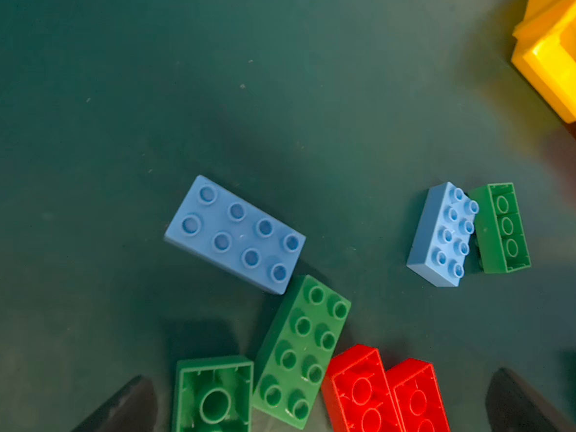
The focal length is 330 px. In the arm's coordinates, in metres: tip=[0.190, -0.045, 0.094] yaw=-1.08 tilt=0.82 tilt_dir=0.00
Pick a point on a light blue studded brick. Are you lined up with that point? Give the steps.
Light blue studded brick: pixel (446, 224)
Where the gripper would land if it went straight down: (236, 339)
Gap right in the picture: about 0.138 m
Gap up in the picture: about 0.062 m
Picture right, in the arm's axes = (cos(yaw), sin(yaw)) = (cos(-1.08), sin(-1.08)) = (0.471, -0.882)
Picture up, in the arm's axes = (-sin(yaw), cos(yaw)) = (0.882, 0.471)
Move = gap right * picture right + gap up * picture up = 0.138 * (0.471, -0.882) + 0.062 * (0.882, 0.471) = (0.120, -0.093) m
New position = tip + move = (0.190, -0.045) + (0.120, -0.093) = (0.310, -0.138) m
Length of the move = sqrt(0.120^2 + (-0.093)^2) = 0.152 m
Lined up (within 0.02 m)? 0.152 >= 0.02, so no
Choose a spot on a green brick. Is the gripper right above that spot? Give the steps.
Green brick: pixel (300, 342)
Where the gripper would land if it went straight down: (236, 339)
Gap right in the picture: about 0.028 m
Gap up in the picture: about 0.000 m
Picture right, in the arm's axes = (cos(yaw), sin(yaw)) = (cos(-1.08), sin(-1.08)) = (0.471, -0.882)
Picture up, in the arm's axes = (-sin(yaw), cos(yaw)) = (0.882, 0.471)
Move = gap right * picture right + gap up * picture up = 0.028 * (0.471, -0.882) + 0.000 * (0.882, 0.471) = (0.013, -0.025) m
New position = tip + move = (0.190, -0.045) + (0.013, -0.025) = (0.203, -0.070) m
Length of the move = sqrt(0.013^2 + (-0.025)^2) = 0.028 m
Lined up (within 0.02 m)? 0.028 >= 0.02, so no
